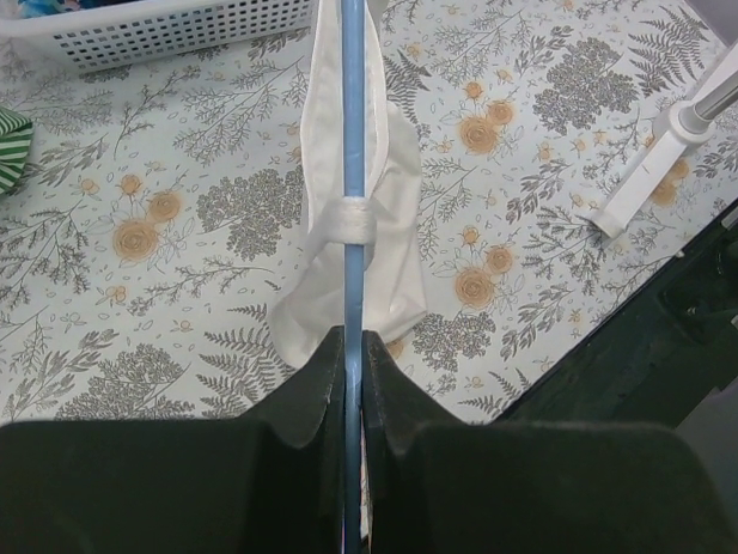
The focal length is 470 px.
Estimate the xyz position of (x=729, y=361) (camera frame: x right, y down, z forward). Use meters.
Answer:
(0.382, 0.090, 0.498)

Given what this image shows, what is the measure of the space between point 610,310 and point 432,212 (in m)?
0.212

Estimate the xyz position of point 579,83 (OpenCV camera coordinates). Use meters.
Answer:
(0.249, -0.229, 0.557)

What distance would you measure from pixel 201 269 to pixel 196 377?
0.098m

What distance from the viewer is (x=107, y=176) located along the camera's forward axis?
0.438 meters

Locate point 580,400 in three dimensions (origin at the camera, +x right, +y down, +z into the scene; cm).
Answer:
(20.8, 12.1, 46.1)

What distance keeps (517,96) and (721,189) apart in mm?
266

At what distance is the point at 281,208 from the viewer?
1.504 feet

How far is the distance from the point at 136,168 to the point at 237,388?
232 millimetres

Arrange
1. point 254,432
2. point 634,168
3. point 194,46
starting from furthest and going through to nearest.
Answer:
point 634,168
point 194,46
point 254,432

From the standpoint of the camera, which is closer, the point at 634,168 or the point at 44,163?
the point at 44,163

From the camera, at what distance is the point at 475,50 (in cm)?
54.4

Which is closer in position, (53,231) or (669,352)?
(53,231)

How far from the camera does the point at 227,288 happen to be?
0.431 meters

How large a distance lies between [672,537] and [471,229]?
0.471 meters

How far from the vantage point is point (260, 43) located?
19.68 inches

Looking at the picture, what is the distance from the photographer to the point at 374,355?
0.368 feet

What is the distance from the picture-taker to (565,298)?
48.5 centimetres

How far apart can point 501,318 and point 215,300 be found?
276 mm

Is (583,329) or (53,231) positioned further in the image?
(583,329)

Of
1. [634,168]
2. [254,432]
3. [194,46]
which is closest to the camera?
[254,432]

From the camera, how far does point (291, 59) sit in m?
0.502

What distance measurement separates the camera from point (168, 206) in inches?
17.35
